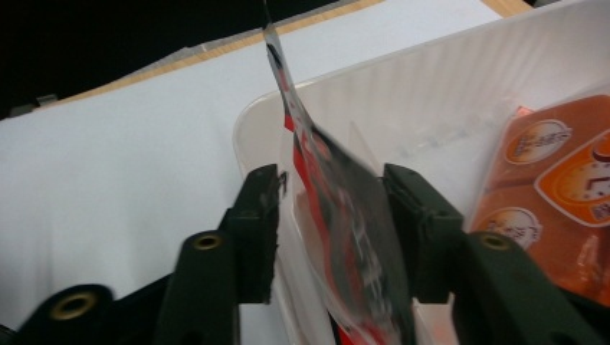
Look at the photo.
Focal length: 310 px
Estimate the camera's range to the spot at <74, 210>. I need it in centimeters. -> Approx. 24.1 cm
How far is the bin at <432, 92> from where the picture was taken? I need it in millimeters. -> Approx. 199 mm
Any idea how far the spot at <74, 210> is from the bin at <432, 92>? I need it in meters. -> Approx. 0.276 m
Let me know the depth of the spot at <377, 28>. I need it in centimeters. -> Approx. 32.1 cm
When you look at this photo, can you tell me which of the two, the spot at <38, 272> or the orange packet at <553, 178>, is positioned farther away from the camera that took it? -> The spot at <38, 272>
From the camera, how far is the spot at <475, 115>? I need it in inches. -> Approx. 9.4 in
